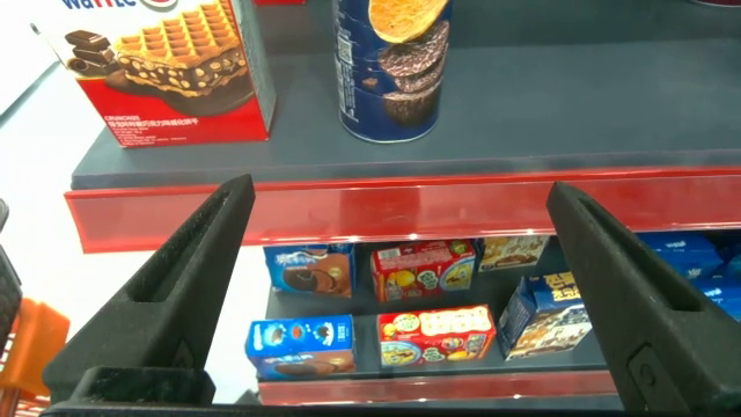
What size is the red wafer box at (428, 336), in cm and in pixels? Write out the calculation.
True span ≈ 14.4 cm
Edge pixels: (380, 341), (494, 330)
Apparent span = sqrt((494 - 380)^2 + (341 - 330)^2) = 115 px
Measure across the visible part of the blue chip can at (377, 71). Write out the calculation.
True span ≈ 5.8 cm
Edge pixels: (337, 71), (442, 71)
Apparent span = 442 - 337 = 105 px
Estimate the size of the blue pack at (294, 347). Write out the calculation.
True span ≈ 13.2 cm
Edge pixels: (246, 350), (352, 344)
Apparent span = sqrt((352 - 246)^2 + (350 - 344)^2) = 106 px
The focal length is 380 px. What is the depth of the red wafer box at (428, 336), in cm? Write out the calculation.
Distance = focal length * true span / apparent span = 380 * 14.4 / 115 = 47.6 cm
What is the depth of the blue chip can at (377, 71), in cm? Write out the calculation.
Distance = focal length * true span / apparent span = 380 * 5.8 / 105 = 21.0 cm
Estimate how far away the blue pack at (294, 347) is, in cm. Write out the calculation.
Distance = focal length * true span / apparent span = 380 * 13.2 / 106 = 47.3 cm
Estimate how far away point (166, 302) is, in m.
0.077
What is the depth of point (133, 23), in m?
0.183
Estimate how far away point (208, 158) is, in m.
0.228
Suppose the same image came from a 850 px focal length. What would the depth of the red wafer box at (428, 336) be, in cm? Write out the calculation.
Distance = focal length * true span / apparent span = 850 * 14.4 / 115 = 106.4 cm
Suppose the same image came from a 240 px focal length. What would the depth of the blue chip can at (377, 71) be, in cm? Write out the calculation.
Distance = focal length * true span / apparent span = 240 * 5.8 / 105 = 13.3 cm
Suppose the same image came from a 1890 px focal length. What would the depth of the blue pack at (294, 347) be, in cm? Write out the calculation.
Distance = focal length * true span / apparent span = 1890 * 13.2 / 106 = 235.4 cm
